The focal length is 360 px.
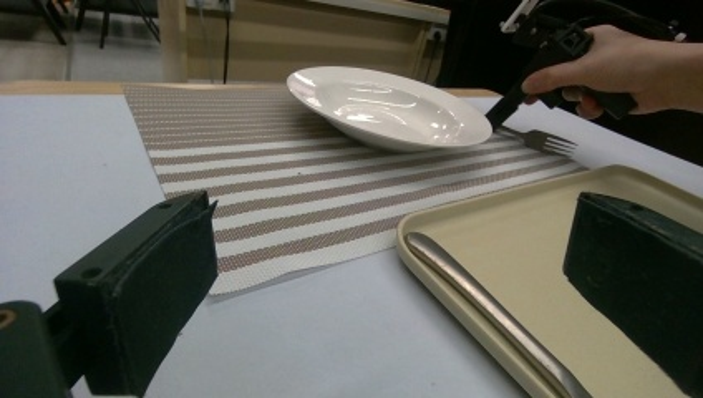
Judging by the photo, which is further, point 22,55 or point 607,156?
point 22,55

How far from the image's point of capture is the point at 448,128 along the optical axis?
390mm

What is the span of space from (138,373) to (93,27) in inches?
153.89

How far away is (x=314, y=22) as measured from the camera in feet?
5.001

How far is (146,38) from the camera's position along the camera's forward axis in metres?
3.025

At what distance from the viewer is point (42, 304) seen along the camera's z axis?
5.78 inches

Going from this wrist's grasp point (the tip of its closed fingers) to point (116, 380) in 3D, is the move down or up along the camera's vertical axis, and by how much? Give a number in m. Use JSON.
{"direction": "down", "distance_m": 0.028}

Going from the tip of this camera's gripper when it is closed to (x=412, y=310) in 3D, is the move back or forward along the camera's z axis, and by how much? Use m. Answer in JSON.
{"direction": "forward", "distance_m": 0.074}

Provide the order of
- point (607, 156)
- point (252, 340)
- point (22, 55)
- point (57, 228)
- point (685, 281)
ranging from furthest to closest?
point (22, 55)
point (607, 156)
point (57, 228)
point (252, 340)
point (685, 281)

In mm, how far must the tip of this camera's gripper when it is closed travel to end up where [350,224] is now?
127

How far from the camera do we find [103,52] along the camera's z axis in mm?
2522

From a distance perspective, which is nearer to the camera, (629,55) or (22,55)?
(629,55)

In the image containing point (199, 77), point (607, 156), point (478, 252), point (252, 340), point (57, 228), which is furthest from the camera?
point (199, 77)

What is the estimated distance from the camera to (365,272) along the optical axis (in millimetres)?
202

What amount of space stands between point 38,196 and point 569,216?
377 millimetres

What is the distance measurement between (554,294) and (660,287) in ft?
0.538

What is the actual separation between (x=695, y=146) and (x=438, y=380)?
1259mm

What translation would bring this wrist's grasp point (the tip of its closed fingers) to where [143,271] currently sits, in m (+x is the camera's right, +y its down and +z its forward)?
(-0.047, 0.011, -0.048)

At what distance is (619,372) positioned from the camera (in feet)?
0.580

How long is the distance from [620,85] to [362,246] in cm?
31.1

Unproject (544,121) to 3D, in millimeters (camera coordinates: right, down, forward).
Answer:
(307, -123, 569)

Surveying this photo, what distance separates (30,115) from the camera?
0.273 metres

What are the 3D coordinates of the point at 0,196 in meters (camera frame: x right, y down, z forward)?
(-0.192, -0.001, 0.195)

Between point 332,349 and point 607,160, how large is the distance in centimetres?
48.2

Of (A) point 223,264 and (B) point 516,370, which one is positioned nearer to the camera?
(B) point 516,370

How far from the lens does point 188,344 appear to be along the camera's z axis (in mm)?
148

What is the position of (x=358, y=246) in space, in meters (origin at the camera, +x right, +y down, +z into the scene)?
(0.005, 0.029, 0.220)
